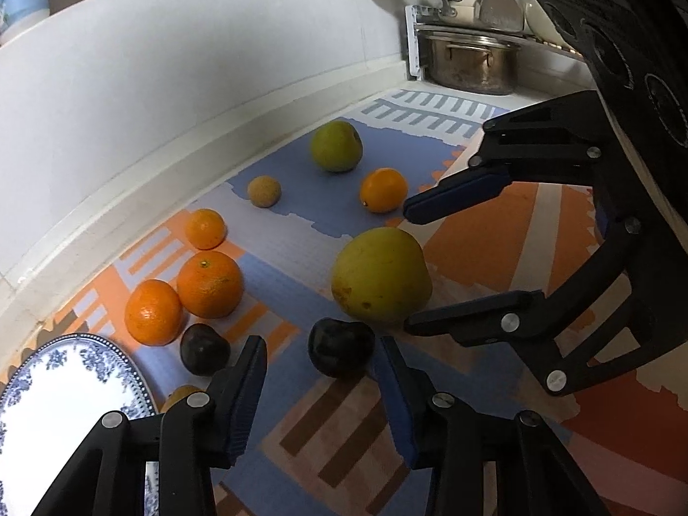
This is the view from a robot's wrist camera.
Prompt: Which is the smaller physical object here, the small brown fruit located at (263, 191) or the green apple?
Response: small brown fruit

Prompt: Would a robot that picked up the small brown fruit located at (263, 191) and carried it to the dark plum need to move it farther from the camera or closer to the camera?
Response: closer

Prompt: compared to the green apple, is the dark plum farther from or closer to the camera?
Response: closer

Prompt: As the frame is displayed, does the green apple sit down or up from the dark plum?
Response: up

